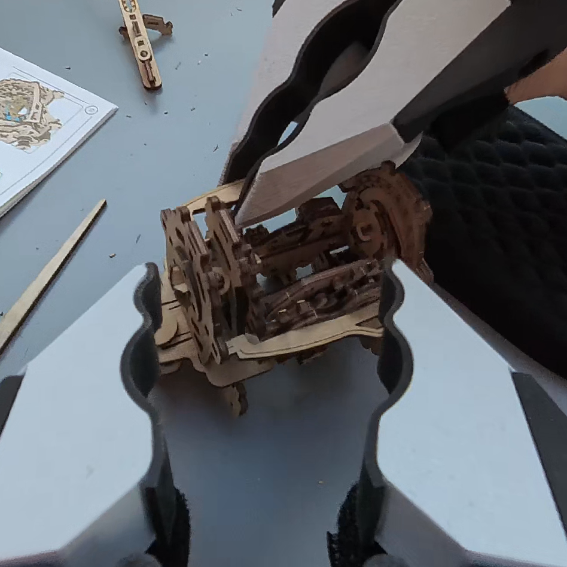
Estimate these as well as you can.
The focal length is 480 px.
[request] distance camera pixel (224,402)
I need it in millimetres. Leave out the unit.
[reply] 190
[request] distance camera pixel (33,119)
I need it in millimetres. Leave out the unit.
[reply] 243
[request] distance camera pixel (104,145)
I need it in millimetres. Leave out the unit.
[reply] 245
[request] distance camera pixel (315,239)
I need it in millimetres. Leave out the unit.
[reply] 174
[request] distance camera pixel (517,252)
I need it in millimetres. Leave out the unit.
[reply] 231
